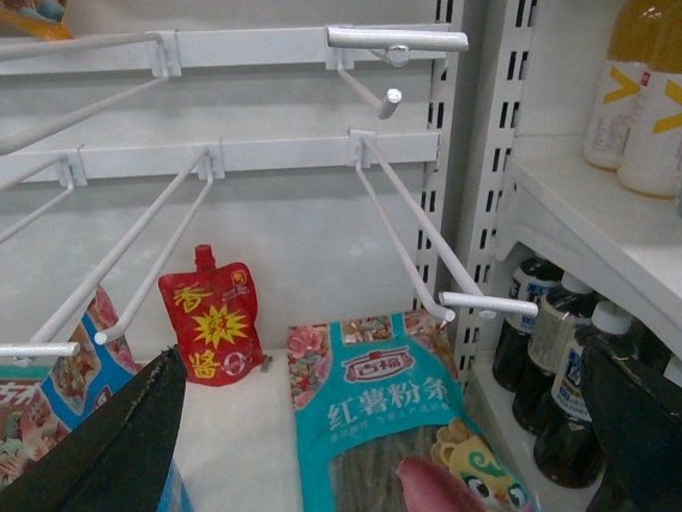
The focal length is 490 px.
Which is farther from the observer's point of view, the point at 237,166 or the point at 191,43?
the point at 237,166

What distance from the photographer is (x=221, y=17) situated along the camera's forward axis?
41.7 cm

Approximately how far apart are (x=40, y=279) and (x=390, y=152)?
0.404 meters

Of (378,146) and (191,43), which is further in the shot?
(378,146)

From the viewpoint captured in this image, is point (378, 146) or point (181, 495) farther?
point (378, 146)

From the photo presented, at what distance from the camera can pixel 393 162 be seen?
1.615ft

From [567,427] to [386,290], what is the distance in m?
0.244

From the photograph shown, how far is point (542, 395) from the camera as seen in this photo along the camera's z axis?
0.529 meters

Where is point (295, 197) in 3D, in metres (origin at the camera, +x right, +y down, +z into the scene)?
(-0.049, -0.063, 0.519)

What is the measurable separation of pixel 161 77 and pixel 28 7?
101mm

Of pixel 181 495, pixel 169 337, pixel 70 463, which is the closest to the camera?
pixel 70 463

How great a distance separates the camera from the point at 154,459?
0.083 meters

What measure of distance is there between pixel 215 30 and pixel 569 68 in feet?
1.140

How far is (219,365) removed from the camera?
54.8 centimetres

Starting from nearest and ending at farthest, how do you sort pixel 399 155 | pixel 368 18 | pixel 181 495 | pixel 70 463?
pixel 70 463 < pixel 181 495 < pixel 368 18 < pixel 399 155

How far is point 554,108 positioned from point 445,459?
0.369m

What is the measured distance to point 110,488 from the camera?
7.1 cm

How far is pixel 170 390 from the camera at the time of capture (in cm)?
9.0

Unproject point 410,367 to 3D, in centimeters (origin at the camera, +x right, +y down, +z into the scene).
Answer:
(7.4, 12.0, 51.5)

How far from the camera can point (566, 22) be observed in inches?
18.33

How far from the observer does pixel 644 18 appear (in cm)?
41.2

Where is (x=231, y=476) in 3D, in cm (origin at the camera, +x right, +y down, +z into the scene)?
(-10.4, 21.1, 45.3)

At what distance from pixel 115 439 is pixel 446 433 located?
1.336ft
